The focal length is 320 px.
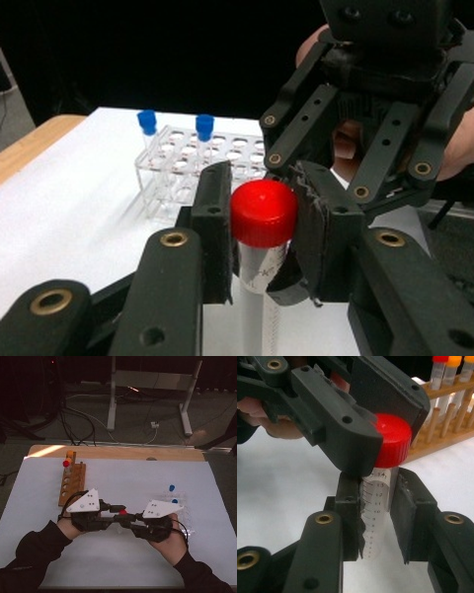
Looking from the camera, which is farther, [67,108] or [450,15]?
[67,108]

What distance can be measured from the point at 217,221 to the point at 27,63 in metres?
1.501

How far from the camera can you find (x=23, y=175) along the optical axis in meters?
0.416

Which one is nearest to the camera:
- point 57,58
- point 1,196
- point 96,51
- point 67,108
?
point 1,196

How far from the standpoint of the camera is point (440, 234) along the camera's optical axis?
1228 mm

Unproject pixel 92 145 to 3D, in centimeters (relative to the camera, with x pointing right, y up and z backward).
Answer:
(-21.6, 4.8, -47.5)

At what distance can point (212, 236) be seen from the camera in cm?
7.6

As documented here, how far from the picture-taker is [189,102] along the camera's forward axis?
1.135 metres

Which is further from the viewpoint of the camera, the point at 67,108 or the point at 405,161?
the point at 67,108

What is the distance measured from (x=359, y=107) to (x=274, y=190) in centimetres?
8.9

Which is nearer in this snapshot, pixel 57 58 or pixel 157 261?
pixel 157 261

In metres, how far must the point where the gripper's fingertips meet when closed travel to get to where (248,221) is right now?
0.027

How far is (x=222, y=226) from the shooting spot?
7.5 cm

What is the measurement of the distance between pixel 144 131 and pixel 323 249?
251 mm

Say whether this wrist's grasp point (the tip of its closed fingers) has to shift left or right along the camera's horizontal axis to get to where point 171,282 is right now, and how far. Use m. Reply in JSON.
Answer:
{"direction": "left", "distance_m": 0.020}

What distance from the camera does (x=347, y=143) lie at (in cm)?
18.3

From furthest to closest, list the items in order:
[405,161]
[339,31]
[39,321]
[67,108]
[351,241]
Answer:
[67,108], [339,31], [405,161], [351,241], [39,321]

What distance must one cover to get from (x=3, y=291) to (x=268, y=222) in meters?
0.301

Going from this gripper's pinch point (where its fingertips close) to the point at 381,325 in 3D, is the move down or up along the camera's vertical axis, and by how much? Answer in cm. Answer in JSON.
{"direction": "down", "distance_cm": 2.4}

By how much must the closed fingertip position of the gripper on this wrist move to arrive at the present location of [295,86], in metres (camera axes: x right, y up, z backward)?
(0.020, 0.052, -0.047)

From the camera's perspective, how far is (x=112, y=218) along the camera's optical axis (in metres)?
0.350

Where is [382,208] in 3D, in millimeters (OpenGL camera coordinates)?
(54, -11, -120)

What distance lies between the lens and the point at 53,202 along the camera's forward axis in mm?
374

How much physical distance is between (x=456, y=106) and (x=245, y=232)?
0.319 ft

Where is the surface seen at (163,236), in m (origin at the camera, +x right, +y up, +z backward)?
(-0.016, -0.013, -0.069)

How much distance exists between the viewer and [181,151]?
32.6 cm
